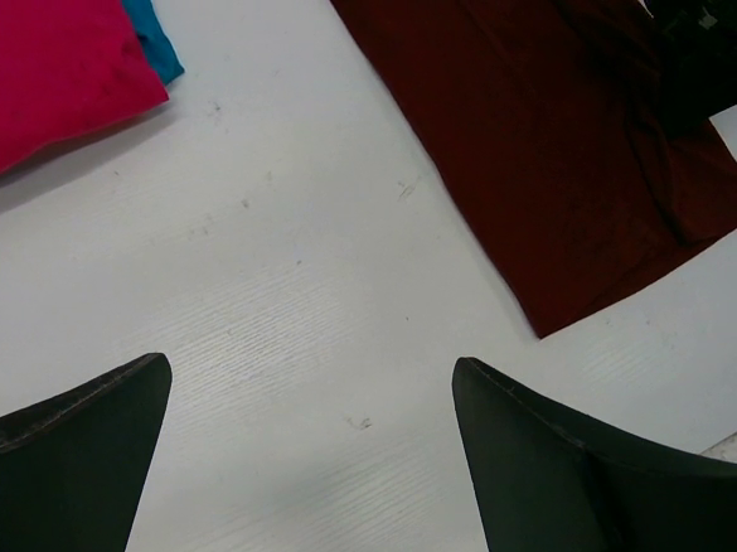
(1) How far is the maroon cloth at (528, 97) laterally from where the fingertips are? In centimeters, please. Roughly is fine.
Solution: About 18 centimeters right.
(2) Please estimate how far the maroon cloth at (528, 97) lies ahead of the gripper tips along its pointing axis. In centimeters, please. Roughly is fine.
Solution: Looks like 33 centimeters.
